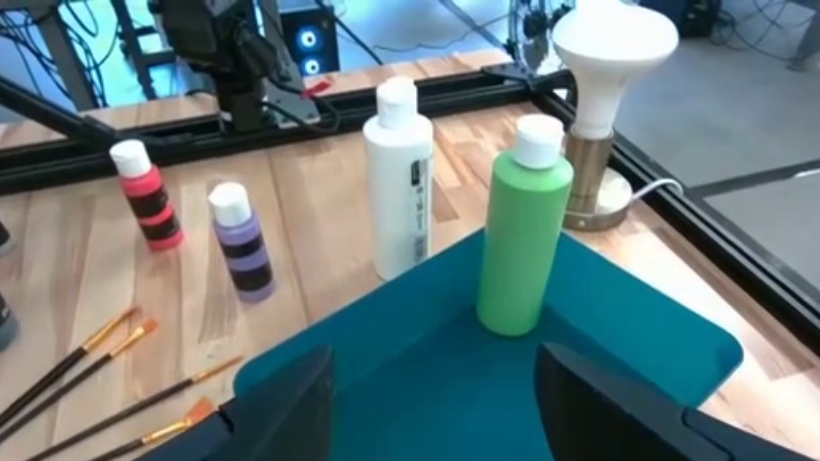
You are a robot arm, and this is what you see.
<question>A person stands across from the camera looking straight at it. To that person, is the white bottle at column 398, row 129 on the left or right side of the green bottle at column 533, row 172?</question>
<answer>right</answer>
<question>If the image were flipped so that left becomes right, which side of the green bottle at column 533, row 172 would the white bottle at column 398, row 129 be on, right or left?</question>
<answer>right</answer>
